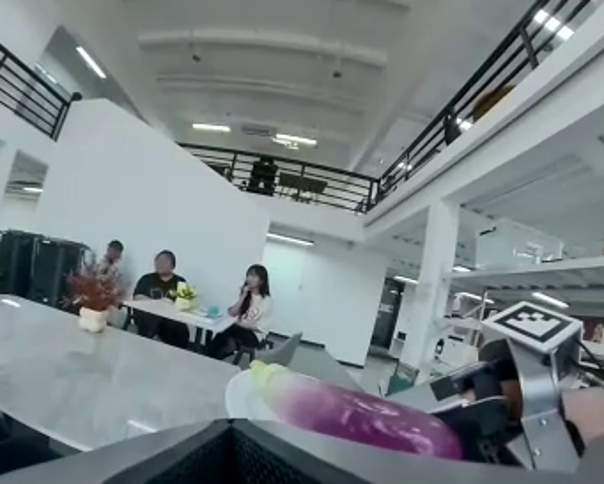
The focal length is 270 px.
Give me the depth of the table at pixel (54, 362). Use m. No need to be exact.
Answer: Roughly 0.4 metres
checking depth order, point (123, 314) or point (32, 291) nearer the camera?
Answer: Point (123, 314)
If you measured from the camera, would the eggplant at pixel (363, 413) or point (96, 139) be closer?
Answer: The eggplant at pixel (363, 413)
